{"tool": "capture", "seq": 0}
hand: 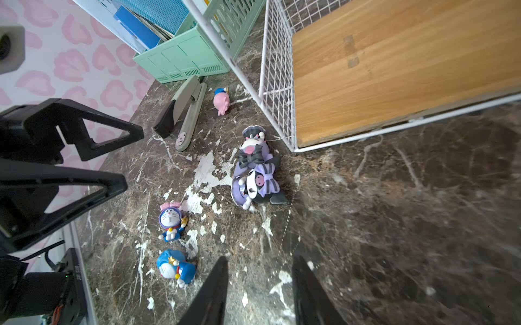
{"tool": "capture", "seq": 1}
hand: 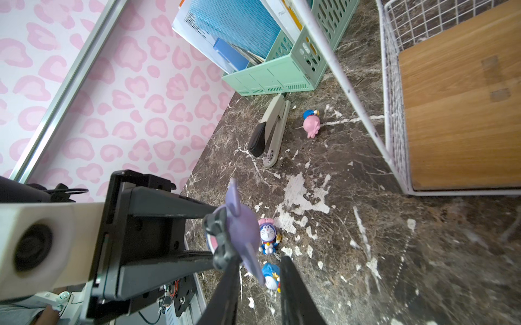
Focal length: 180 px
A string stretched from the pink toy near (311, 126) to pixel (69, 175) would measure 28.3 in.
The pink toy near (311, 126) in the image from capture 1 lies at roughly 12.3 in from the camera.
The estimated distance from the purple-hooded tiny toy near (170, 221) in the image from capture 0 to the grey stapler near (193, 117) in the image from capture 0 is 7.5 in.
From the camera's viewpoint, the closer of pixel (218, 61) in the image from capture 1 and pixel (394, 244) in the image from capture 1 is pixel (394, 244) in the image from capture 1.
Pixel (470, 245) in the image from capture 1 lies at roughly 6.1 in from the camera.
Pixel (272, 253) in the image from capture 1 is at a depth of 11.6 in.
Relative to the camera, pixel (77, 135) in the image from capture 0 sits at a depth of 8.1 in.
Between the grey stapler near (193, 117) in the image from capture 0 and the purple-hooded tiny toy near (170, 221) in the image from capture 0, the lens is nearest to the purple-hooded tiny toy.
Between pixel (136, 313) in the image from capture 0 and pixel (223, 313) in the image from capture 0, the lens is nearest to pixel (223, 313) in the image from capture 0.
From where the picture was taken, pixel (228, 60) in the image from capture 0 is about 4.6 in away.
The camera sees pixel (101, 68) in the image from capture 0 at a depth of 21.9 in.
